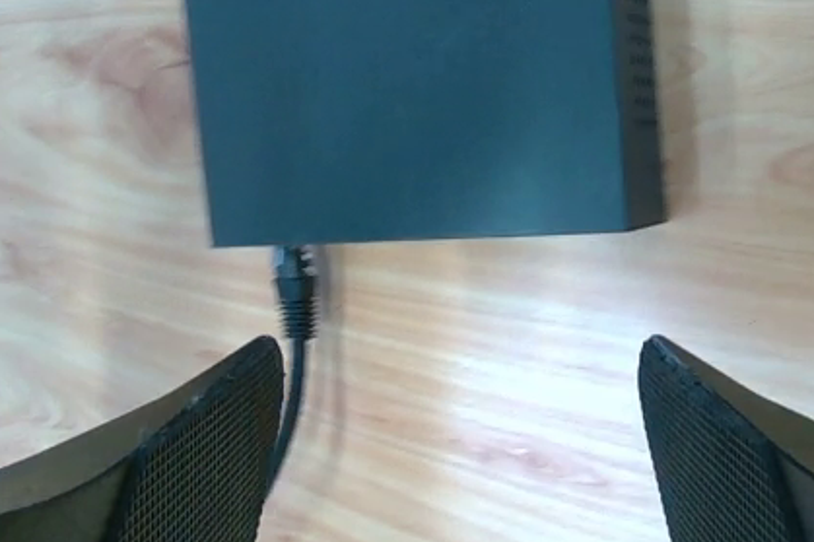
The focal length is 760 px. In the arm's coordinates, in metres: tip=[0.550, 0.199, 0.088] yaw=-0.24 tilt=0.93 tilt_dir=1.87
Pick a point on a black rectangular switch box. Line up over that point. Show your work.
Black rectangular switch box: pixel (422, 47)
Spot straight below the gripper: (609, 309)
Offset right in the picture: about -0.042 m
Offset up in the picture: about 0.071 m
Picture right, in the arm's axes = (cos(yaw), sin(yaw)) = (cos(-0.24), sin(-0.24)) = (0.971, -0.238)
Picture up, in the arm's axes = (-sin(yaw), cos(yaw)) = (0.238, 0.971)
Move = offset right * picture right + offset up * picture up = -0.042 * (0.971, -0.238) + 0.071 * (0.238, 0.971) = (-0.024, 0.079) m
New position = tip + move = (0.550, 0.199) + (-0.024, 0.079) = (0.526, 0.278) m
Length of the move = sqrt((-0.024)^2 + 0.079^2) = 0.083 m
Lined up to begin with (within 0.02 m)? 0.083 >= 0.02, so no
